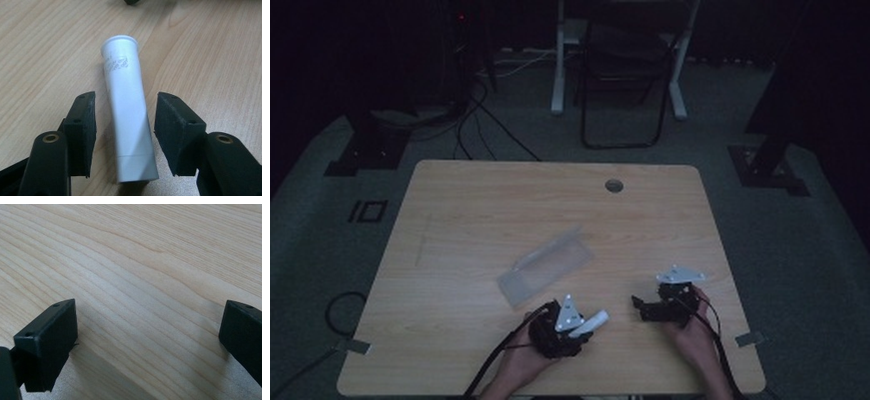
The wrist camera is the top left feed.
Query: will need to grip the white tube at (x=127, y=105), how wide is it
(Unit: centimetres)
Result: 1.7
